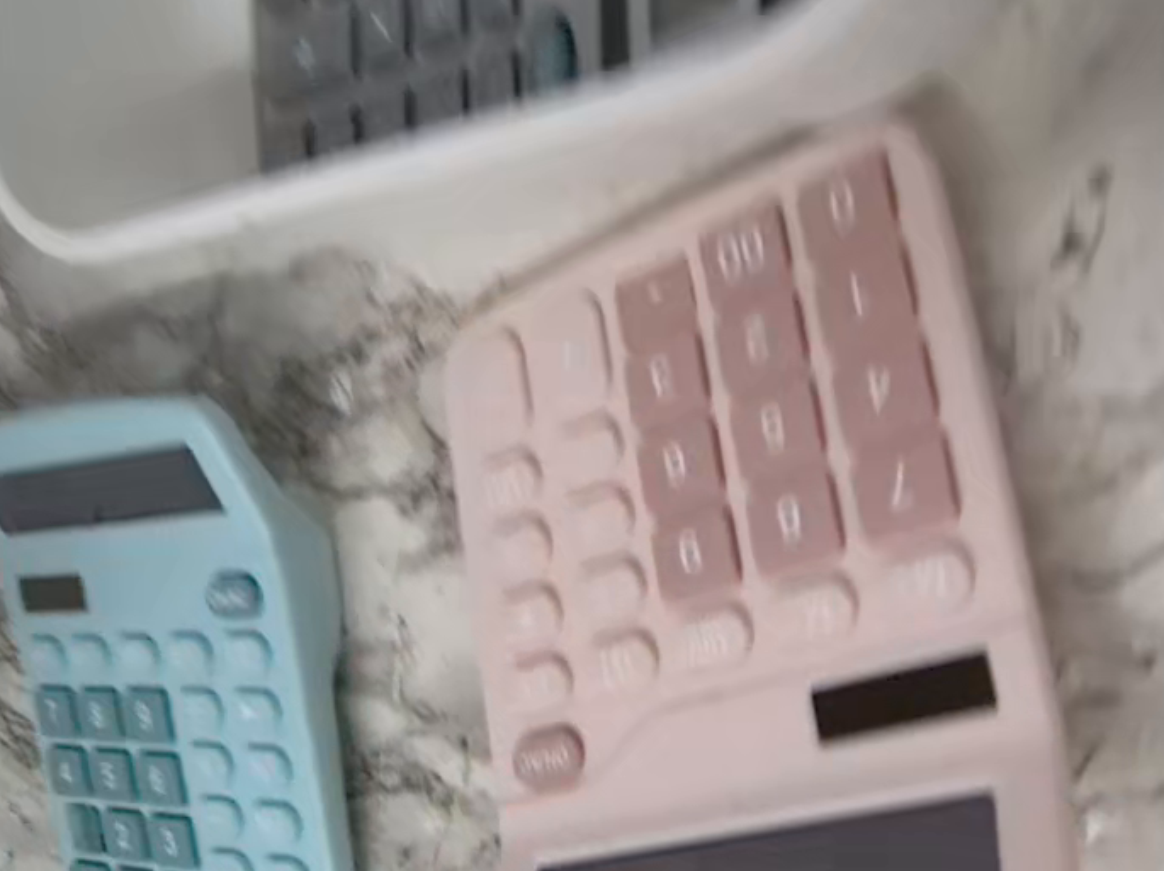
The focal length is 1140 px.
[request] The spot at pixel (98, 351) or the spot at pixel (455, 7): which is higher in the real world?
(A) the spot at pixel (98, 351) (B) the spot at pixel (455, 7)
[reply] B
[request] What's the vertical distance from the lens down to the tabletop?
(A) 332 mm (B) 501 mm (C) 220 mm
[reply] C
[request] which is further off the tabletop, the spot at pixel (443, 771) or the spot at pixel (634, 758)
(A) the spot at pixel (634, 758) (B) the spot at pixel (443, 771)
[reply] A
